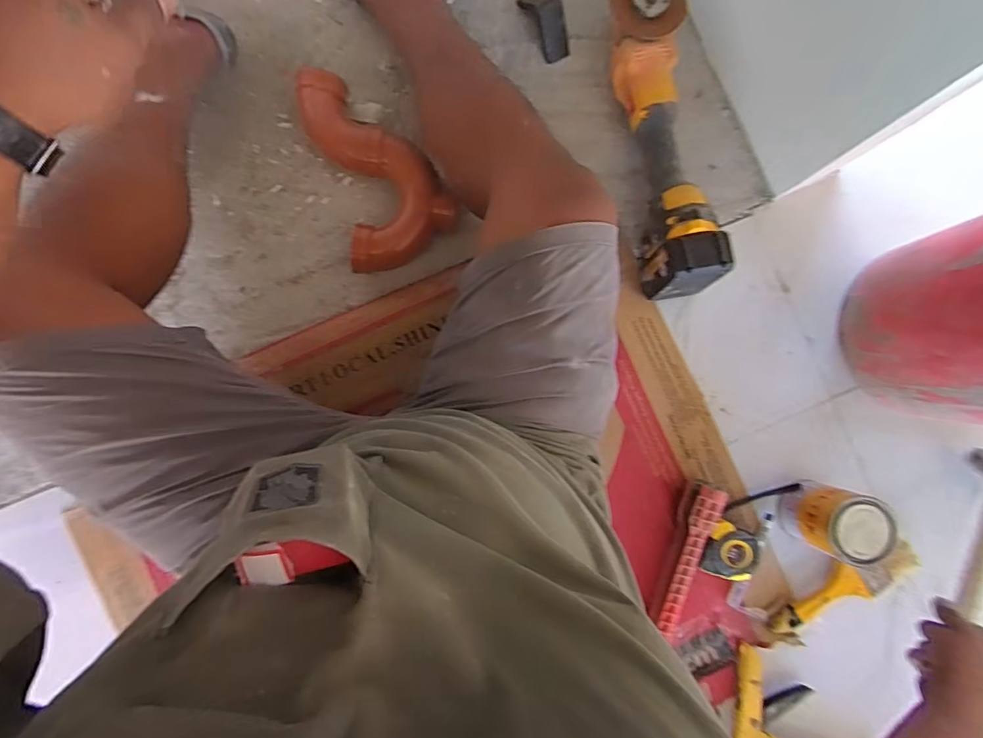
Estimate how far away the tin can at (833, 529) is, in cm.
63.2
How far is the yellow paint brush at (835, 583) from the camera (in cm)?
67.3
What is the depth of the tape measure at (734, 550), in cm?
65.6
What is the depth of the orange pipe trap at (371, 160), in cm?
63.8
